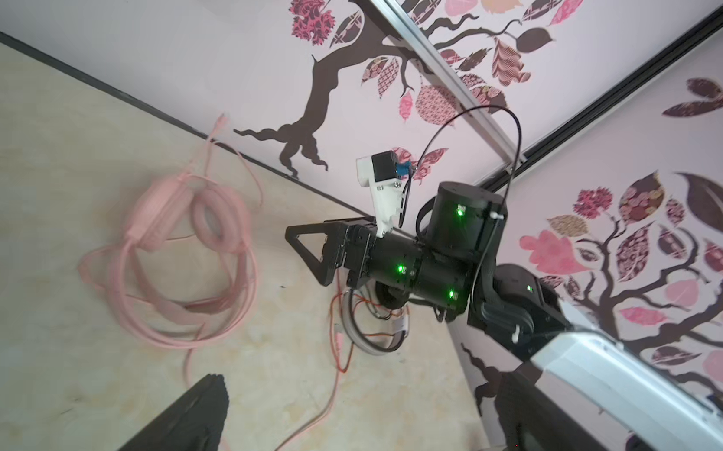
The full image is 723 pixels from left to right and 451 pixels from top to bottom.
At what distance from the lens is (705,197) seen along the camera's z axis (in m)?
0.625

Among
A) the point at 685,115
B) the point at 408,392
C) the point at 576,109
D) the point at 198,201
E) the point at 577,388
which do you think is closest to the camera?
the point at 577,388

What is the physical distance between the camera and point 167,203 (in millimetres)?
375

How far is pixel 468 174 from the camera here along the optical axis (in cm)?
96.5

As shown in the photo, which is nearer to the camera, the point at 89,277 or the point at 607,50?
the point at 89,277

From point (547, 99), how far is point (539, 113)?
0.041 meters

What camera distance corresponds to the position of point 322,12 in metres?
0.539

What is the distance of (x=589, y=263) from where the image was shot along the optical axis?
741 mm

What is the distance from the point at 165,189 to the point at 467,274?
38.5cm

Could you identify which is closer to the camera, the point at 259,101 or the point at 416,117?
the point at 259,101

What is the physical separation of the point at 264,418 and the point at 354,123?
60.0cm

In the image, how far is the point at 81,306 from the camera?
1.100 ft

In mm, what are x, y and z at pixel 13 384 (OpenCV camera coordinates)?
(-328, 141, 273)

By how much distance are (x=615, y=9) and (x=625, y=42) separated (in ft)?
0.358

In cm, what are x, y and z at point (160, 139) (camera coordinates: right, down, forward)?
(-37.1, -14.9, 53.5)

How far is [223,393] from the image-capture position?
0.301ft

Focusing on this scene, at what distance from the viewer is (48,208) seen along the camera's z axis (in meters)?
0.363

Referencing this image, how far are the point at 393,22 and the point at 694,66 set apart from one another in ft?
2.482

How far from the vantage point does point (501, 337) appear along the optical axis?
279mm

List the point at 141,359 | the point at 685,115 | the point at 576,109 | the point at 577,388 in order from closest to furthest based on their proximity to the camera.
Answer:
1. the point at 577,388
2. the point at 141,359
3. the point at 685,115
4. the point at 576,109

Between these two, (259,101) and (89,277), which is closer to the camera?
(89,277)

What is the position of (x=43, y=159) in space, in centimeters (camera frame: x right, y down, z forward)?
(-42.8, -8.3, 38.9)

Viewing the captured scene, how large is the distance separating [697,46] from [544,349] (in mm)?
918
